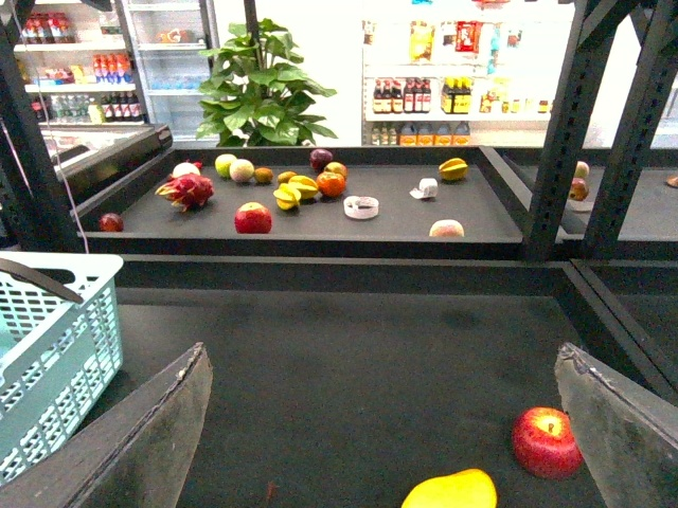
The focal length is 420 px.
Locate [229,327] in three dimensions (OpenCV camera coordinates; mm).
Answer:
(-201, 125, 771)

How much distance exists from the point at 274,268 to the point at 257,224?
0.21 metres

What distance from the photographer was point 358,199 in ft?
3.94

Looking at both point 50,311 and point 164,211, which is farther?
point 164,211

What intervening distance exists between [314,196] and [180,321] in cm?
63.1

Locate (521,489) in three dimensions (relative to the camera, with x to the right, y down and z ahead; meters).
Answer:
(0.218, 0.276, 0.500)

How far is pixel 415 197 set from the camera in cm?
128.1

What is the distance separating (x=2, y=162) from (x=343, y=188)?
0.84 m

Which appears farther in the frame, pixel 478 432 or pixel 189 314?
pixel 189 314

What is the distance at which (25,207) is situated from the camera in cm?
80.9

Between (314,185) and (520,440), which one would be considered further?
(314,185)

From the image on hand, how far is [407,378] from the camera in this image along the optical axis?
66.0 centimetres

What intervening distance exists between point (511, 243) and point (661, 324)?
298mm

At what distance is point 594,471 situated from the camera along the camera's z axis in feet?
0.28

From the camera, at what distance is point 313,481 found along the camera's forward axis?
1.696 feet

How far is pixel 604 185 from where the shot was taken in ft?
2.60

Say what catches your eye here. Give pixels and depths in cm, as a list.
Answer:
- red apple [547,440]: 49.3 cm

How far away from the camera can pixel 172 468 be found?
81mm
